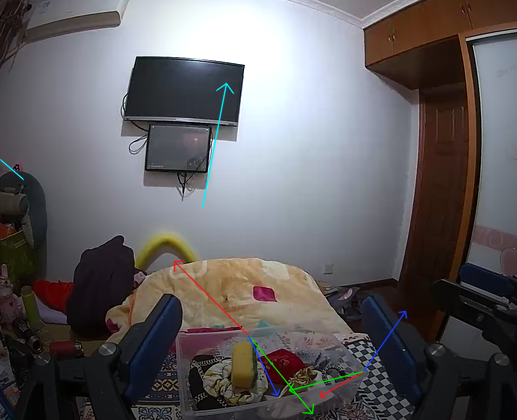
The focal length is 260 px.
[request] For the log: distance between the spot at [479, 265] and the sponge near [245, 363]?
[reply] roughly 1417 mm
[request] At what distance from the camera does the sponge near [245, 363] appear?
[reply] roughly 263 mm
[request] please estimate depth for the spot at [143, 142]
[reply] roughly 1477 mm
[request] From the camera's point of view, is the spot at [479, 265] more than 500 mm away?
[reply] yes
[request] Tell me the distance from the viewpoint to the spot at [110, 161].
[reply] roughly 1419 mm
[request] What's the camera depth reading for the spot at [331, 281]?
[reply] roughly 2087 mm
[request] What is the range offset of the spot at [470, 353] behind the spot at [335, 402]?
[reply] roughly 609 mm
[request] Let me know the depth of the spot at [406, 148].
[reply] roughly 2139 mm
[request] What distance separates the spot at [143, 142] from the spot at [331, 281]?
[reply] roughly 1825 mm
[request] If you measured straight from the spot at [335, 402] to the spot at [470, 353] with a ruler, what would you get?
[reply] roughly 1350 mm
